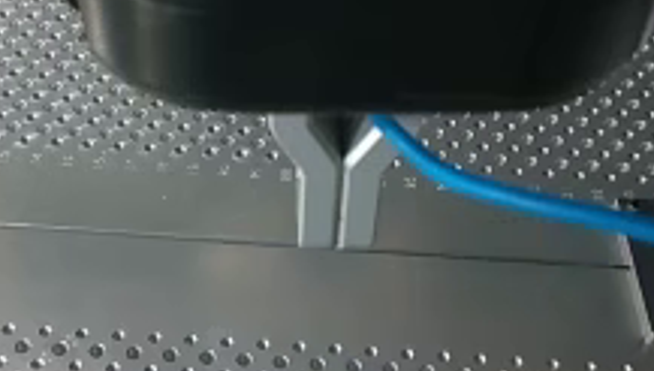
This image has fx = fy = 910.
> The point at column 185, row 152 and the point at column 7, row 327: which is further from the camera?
the point at column 185, row 152
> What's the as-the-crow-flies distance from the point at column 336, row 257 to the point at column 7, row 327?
19.1 centimetres
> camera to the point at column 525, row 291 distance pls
54.5 centimetres
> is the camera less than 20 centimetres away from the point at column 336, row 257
no
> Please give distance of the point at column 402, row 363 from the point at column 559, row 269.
12.0 centimetres
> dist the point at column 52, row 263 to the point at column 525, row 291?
27.6 centimetres
